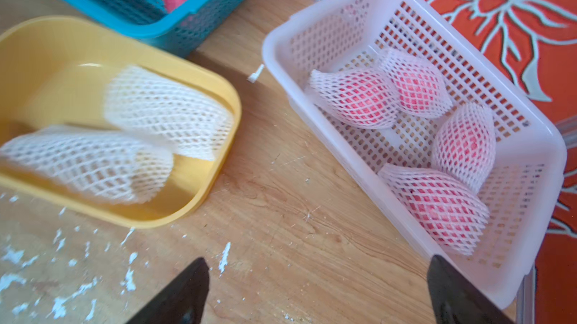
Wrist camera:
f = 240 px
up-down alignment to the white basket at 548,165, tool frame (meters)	down by 0.084
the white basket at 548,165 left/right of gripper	right
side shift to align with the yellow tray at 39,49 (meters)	left by 0.316
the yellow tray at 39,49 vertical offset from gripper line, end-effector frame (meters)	up by 0.045
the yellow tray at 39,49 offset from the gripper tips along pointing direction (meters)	0.214
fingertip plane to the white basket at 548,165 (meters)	0.198
